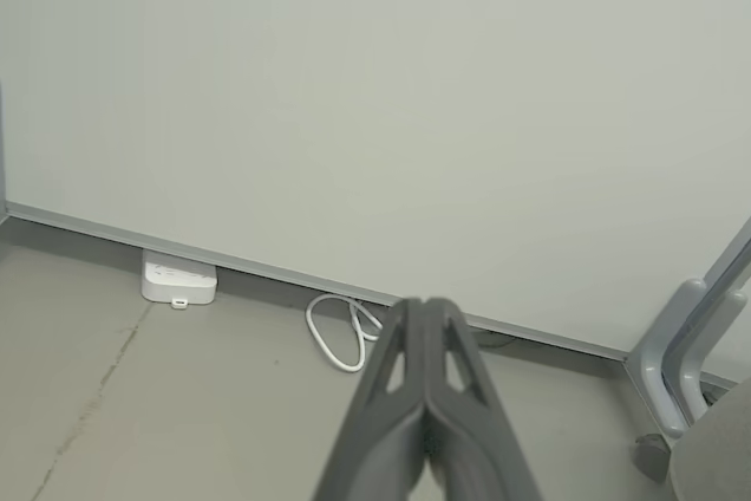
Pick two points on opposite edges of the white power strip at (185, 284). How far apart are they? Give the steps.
Real size ≈ 9.5 cm
Opposite edges: (141, 274), (215, 291)
Size in pixels = √((215 - 141)² + (291 - 274)²) = 76 px
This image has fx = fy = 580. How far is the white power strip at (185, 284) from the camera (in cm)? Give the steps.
Distance = focal length · real size / size in pixels = 580 · 9.5 / 76 = 72.5 cm
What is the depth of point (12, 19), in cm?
58.1
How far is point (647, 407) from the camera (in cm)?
88.2
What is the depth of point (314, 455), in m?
0.664
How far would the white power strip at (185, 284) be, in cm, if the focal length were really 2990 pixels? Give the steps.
Distance = focal length · real size / size in pixels = 2990 · 9.5 / 76 = 373.8 cm
